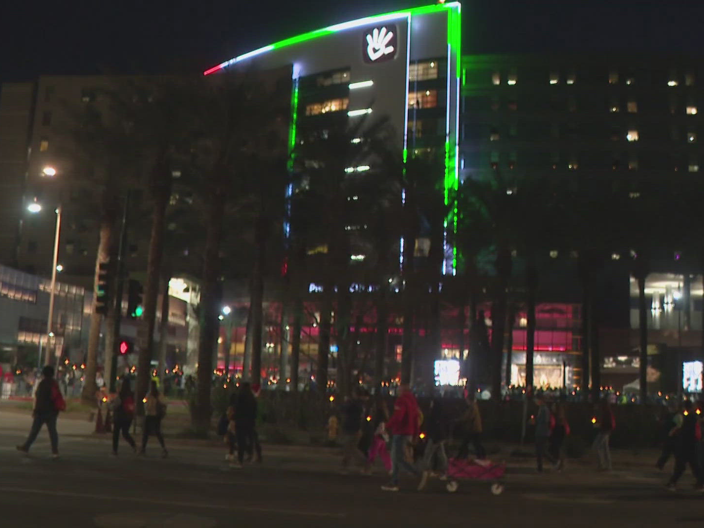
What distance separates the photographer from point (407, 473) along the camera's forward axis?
717 inches

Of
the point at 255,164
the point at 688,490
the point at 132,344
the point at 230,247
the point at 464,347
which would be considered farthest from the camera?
the point at 464,347

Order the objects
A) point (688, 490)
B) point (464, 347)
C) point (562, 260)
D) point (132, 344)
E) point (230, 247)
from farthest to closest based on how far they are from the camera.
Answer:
point (464, 347) → point (562, 260) → point (230, 247) → point (132, 344) → point (688, 490)

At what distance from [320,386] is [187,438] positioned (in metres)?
9.11

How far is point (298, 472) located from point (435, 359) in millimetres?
36849

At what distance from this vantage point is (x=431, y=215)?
37.9 metres

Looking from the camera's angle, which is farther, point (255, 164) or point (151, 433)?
point (255, 164)

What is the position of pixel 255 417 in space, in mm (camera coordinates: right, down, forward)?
(-1952, 3099, 17679)

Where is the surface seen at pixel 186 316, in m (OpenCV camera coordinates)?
(-14.48, 4.60, 76.61)

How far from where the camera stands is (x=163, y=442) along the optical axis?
62.1 feet

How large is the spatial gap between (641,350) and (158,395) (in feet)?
130

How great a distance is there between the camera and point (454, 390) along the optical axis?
3293 cm

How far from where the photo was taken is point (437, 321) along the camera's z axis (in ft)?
146

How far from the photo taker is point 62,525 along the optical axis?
31.4ft

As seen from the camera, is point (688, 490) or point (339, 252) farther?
point (339, 252)

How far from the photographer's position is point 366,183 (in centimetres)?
3515

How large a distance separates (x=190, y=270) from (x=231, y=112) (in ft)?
74.1

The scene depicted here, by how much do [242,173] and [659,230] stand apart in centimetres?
2357

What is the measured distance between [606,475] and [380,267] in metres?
15.0

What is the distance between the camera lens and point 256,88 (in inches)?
1117

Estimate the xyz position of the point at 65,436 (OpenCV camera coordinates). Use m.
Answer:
(-7.98, 4.80, 24.44)

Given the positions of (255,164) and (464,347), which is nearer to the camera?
(255,164)

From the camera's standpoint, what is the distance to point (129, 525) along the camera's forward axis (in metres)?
9.61
